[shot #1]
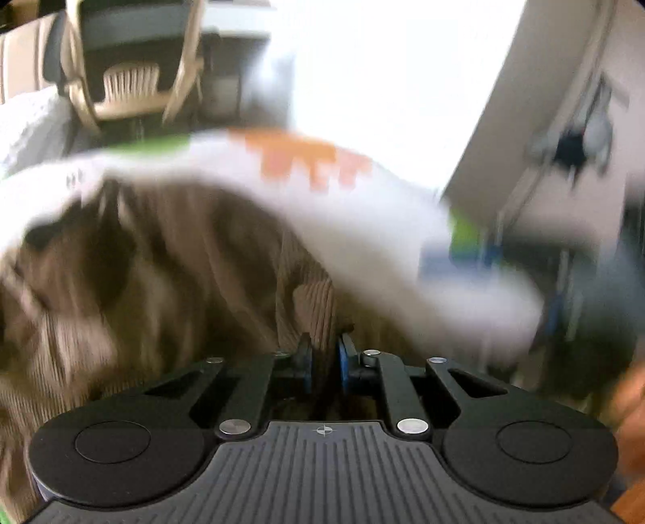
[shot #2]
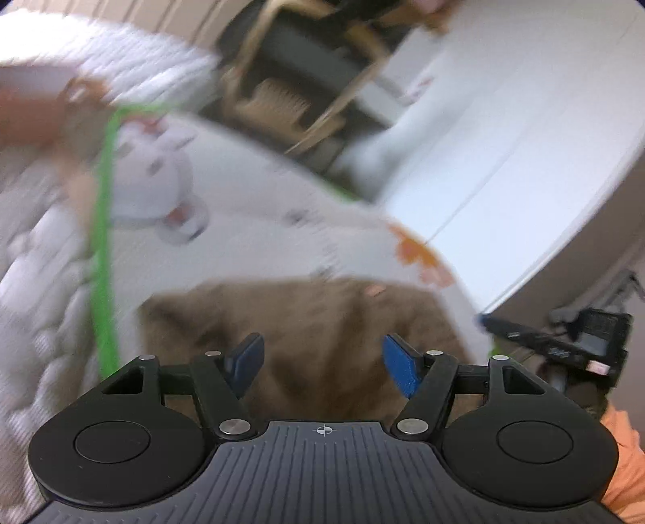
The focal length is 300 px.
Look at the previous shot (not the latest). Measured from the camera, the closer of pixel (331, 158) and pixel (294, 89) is pixel (331, 158).
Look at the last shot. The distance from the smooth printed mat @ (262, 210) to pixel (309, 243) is 8 cm.
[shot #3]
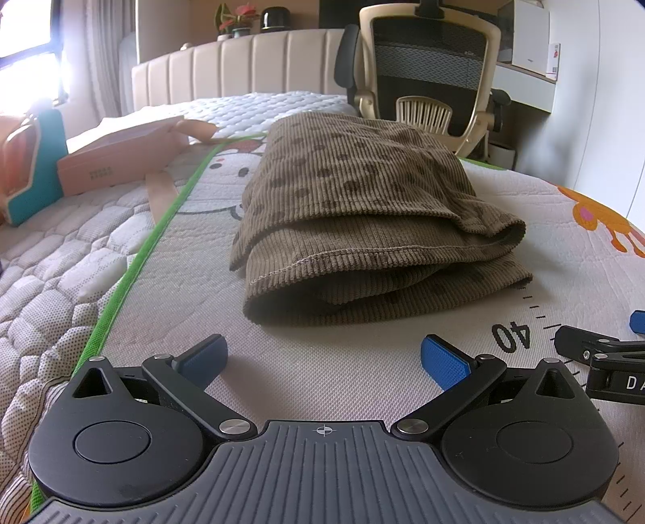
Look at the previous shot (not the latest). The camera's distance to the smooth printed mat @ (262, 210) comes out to 38 cm.
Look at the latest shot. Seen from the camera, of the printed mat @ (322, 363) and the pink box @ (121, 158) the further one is the pink box.
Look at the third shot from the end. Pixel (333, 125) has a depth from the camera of 99 cm.
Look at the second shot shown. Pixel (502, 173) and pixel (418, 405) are 108 cm apart.
